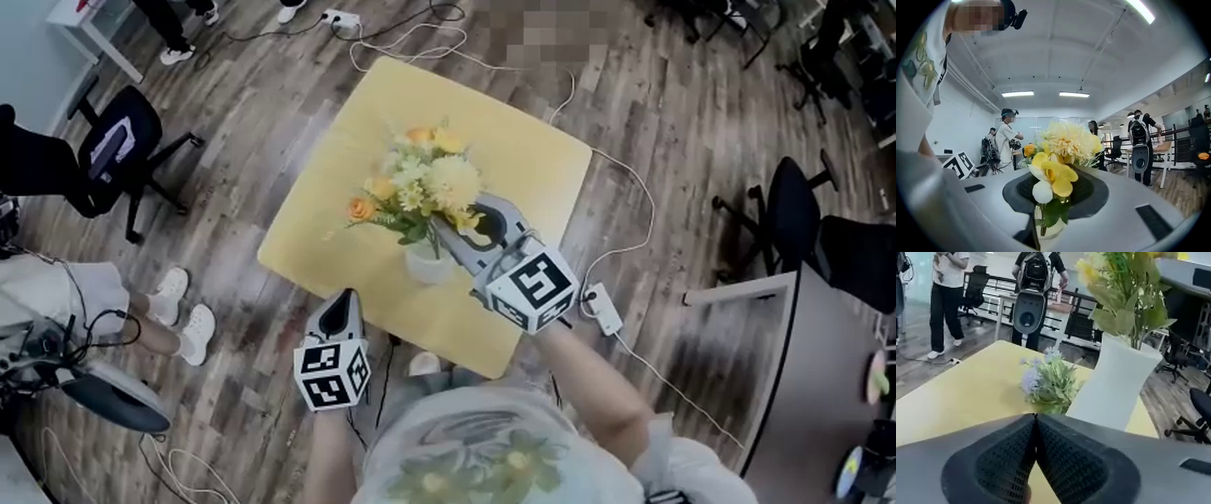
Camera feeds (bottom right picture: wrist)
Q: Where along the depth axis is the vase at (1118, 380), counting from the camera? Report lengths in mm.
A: 215
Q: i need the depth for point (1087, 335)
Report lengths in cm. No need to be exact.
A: 356
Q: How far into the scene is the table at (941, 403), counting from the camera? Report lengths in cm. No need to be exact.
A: 35
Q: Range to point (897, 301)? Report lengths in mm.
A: 1163
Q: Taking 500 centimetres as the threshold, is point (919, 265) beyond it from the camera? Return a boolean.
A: False
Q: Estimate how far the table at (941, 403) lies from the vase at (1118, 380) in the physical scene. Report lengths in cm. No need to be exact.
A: 38
